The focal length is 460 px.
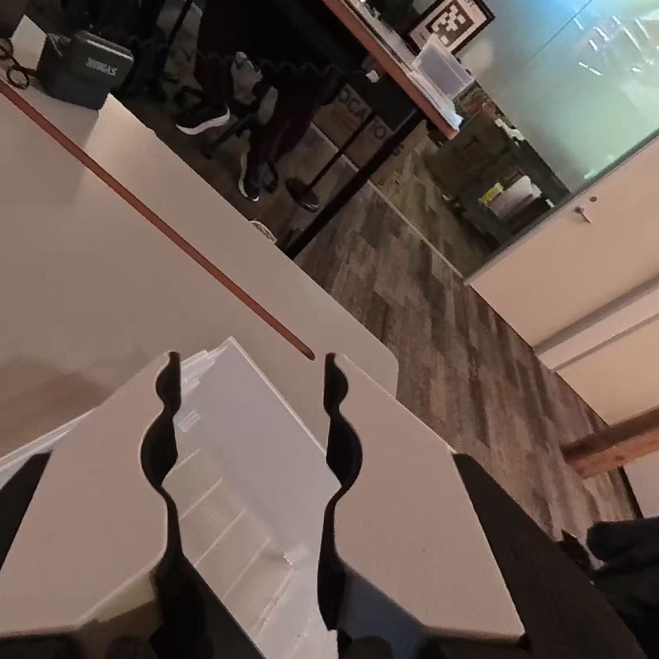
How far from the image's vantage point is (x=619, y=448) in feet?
10.736

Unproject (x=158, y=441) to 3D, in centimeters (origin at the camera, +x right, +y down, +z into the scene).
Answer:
(-3.8, 2.5, 9.3)

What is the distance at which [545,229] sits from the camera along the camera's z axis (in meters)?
4.028

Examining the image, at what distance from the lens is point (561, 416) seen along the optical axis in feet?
13.058

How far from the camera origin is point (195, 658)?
0.809 feet

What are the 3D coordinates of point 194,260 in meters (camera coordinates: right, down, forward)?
(-0.173, -0.080, 0.569)

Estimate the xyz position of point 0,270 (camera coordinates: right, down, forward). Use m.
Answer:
(-0.282, -0.049, 0.363)

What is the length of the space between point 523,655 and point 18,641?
0.066 metres

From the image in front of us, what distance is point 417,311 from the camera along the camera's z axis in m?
3.132

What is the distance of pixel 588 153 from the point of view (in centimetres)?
380.8

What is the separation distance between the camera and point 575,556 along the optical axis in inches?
99.86

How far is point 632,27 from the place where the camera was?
11.310ft

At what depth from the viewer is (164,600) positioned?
0.064m
